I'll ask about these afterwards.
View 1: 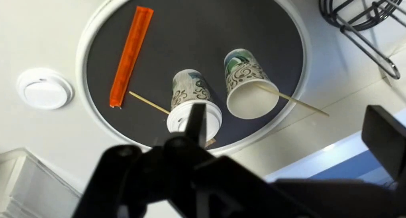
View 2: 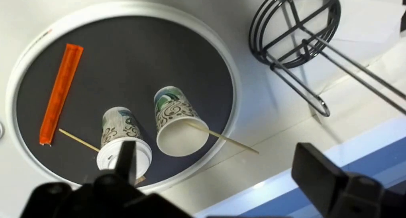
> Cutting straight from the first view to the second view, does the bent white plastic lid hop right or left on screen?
left
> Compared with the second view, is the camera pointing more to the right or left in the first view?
left
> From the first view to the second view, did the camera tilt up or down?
up
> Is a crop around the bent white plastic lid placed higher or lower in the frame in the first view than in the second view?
higher
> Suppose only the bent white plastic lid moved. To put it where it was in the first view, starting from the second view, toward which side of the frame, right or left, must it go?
right
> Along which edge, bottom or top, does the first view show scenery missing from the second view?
bottom
